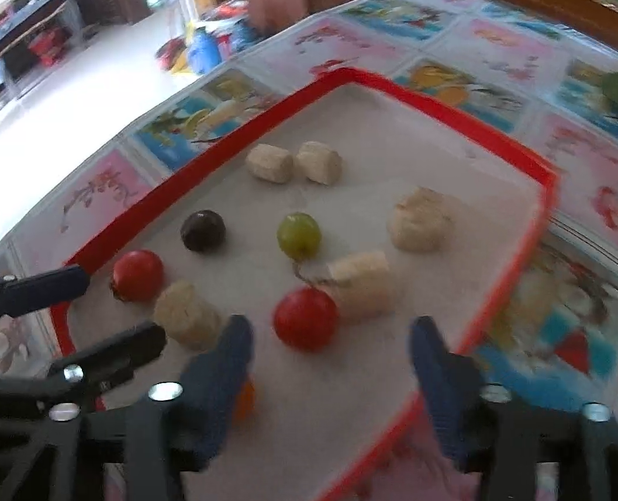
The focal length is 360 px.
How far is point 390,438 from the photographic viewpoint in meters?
0.131

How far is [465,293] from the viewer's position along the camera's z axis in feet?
0.613

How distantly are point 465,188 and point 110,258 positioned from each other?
0.247 meters

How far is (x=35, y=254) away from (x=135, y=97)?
2.005 meters

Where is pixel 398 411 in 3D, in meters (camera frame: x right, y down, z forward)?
(0.042, 0.079, 0.159)

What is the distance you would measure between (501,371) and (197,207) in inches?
8.52

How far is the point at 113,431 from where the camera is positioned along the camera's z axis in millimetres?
69

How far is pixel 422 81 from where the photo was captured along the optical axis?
0.999 feet

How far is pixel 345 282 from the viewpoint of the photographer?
17.2 centimetres

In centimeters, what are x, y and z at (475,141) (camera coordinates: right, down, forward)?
(12.1, -7.9, 23.3)

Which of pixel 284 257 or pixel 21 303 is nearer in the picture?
pixel 21 303

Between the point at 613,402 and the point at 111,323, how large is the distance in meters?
0.305

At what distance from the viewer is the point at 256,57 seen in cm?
34.2

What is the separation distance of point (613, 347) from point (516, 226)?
0.342ft

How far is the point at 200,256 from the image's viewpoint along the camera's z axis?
219 mm

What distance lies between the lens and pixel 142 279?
0.193 m

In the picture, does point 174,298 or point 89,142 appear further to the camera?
point 89,142

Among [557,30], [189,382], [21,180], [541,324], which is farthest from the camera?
[21,180]

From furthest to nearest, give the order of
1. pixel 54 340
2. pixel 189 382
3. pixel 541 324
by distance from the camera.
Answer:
pixel 54 340
pixel 541 324
pixel 189 382

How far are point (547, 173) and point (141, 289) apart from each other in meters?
0.263

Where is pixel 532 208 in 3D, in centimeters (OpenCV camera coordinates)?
(14.9, -2.7, 20.6)

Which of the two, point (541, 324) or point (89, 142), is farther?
point (89, 142)

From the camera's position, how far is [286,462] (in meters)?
0.151
